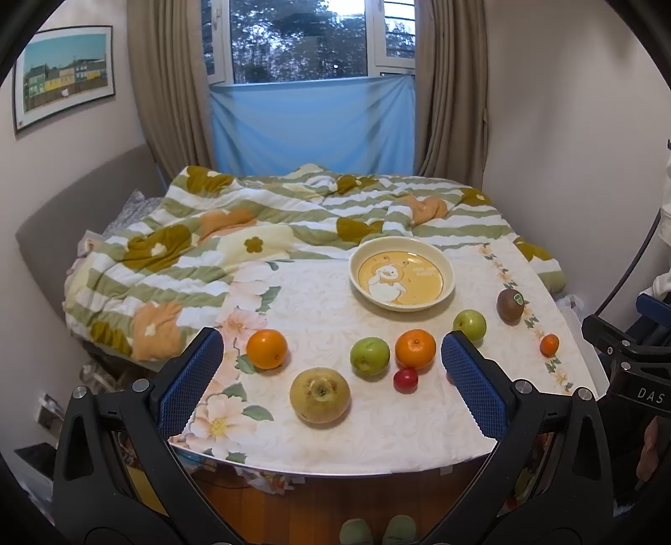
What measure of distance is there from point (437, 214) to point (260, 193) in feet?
2.486

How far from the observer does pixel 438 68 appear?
1079mm

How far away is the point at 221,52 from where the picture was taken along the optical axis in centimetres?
114.0

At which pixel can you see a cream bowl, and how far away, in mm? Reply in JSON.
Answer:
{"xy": [402, 278], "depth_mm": 476}

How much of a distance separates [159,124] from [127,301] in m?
1.192

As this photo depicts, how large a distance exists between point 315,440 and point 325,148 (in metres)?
1.605

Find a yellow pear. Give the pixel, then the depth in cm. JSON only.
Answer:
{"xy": [319, 394], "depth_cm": 26.0}

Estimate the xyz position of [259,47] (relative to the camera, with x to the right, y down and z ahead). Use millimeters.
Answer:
(-466, -1302, 1168)

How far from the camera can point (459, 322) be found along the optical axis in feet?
1.147

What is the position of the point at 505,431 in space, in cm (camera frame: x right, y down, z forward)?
(5.1, 5.2, 5.1)

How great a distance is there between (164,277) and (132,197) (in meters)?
0.743

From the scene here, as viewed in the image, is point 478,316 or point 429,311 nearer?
point 478,316

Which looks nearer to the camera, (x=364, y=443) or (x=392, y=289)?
(x=364, y=443)

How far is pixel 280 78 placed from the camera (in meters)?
1.305

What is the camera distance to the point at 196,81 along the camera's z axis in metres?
1.064

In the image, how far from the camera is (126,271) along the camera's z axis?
2.392ft

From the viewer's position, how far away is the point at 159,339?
23.69 inches

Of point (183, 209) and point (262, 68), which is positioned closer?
point (183, 209)

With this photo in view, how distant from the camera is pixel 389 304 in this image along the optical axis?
0.390 meters

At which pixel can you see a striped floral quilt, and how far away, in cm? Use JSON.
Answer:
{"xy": [235, 227], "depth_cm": 96.6}
